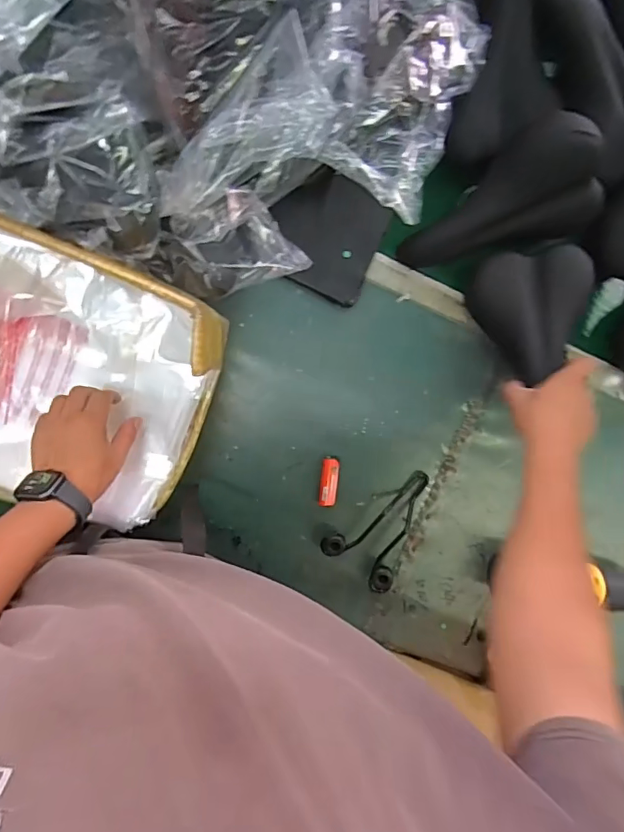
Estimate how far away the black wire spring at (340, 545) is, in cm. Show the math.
Endpoints: (323, 553), (428, 476)
True span ≈ 19.2 cm
Apparent span = √((428 - 323)² + (553 - 476)²) = 130 px
Focal length ≈ 510 px
Depth = focal length × true span / apparent span = 510 × 19.2 / 130 = 75.3 cm
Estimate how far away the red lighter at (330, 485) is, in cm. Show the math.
Endpoints: (331, 457), (326, 507)
True span ≈ 7.5 cm
Apparent span = √((331 - 326)² + (507 - 457)²) = 50 px
Depth = focal length × true span / apparent span = 510 × 7.5 / 50 = 76.5 cm
